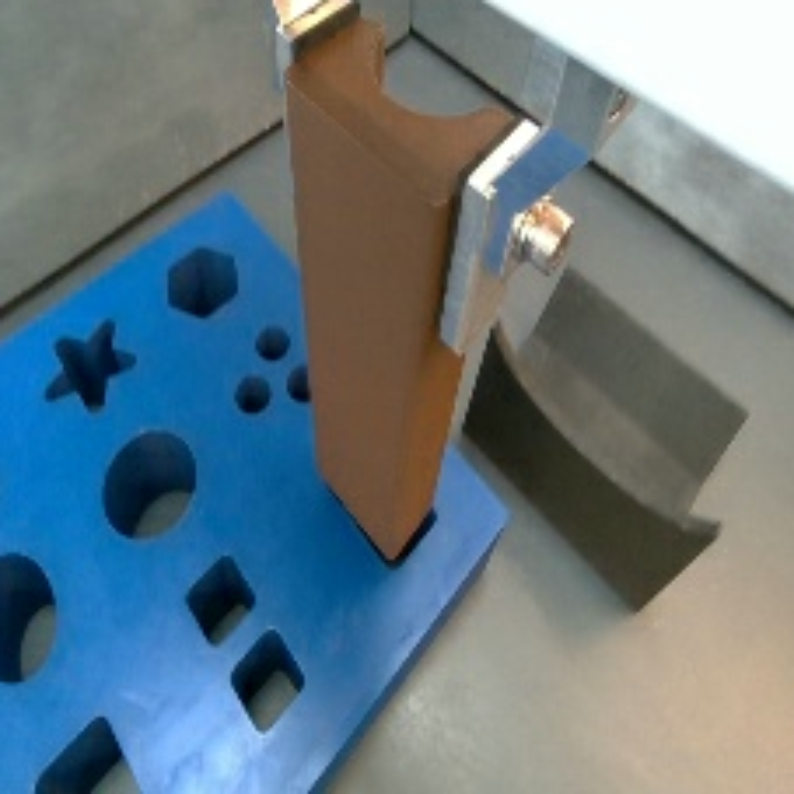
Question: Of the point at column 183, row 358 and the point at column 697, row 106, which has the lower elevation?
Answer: the point at column 183, row 358

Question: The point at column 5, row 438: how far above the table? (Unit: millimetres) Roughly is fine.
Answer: 49 mm

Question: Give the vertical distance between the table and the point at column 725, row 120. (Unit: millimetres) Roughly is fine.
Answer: 251 mm

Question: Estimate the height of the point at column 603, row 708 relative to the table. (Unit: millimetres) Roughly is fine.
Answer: 0 mm

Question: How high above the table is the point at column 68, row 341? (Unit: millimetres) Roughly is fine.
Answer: 47 mm

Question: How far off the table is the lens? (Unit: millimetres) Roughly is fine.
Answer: 288 mm

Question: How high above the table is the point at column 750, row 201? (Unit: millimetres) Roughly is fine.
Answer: 44 mm

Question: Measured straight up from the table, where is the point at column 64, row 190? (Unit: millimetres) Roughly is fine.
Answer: 30 mm

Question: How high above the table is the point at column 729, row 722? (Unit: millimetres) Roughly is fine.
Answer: 0 mm

